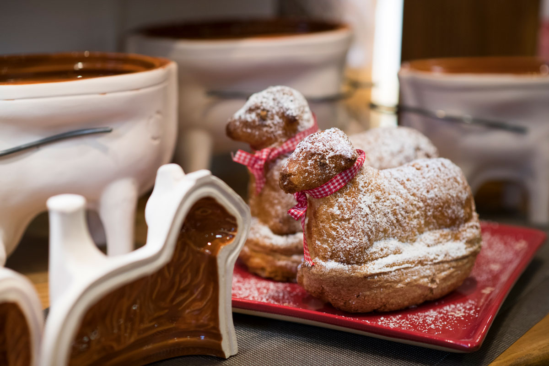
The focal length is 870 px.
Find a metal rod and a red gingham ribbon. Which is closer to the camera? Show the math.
Metal rod: pixel (451, 117), depth ≈ 102.2 cm
Red gingham ribbon: pixel (321, 193), depth ≈ 75.2 cm
Depths: 75.2 < 102.2
Closer: red gingham ribbon
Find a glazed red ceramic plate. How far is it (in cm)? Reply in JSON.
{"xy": [419, 321], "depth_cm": 77.4}
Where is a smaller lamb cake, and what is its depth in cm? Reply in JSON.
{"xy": [379, 225], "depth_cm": 76.4}
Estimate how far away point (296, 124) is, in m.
0.84
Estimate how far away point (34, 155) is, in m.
0.78
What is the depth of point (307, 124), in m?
0.84
